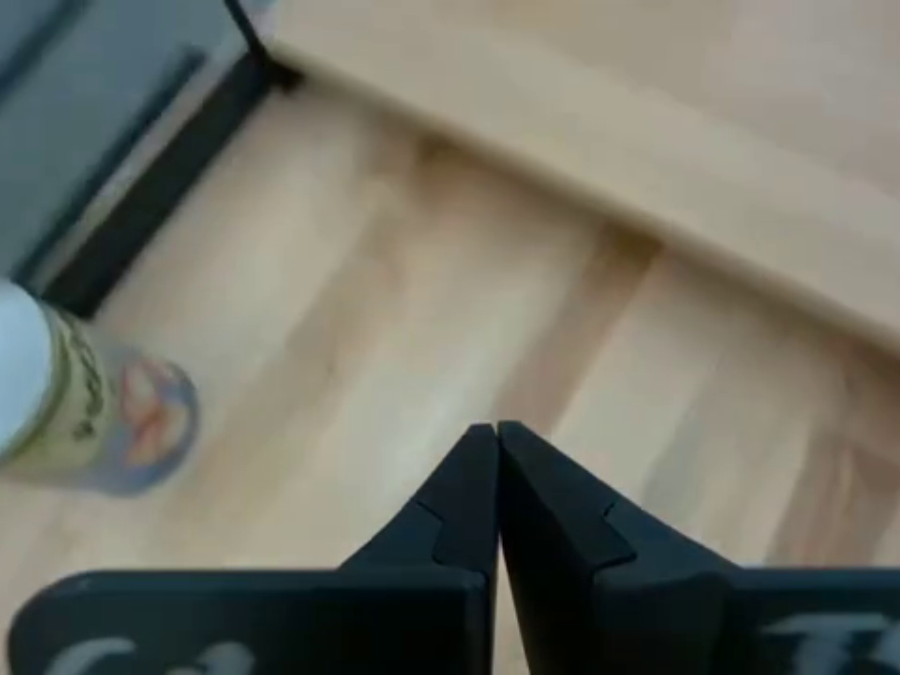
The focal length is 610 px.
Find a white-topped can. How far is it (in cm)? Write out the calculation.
Position in the image: (4, 392)
Opposite edges: (22, 477), (35, 301)
Size in pixels = sqrt((35 - 22)^2 + (477 - 301)^2) = 176 px
Real size: about 6.1 cm
Depth = focal length * real size / size in pixels = 610 * 6.1 / 176 = 21.1 cm
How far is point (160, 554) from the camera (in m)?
0.282
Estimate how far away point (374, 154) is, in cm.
31.6
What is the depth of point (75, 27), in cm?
144.8
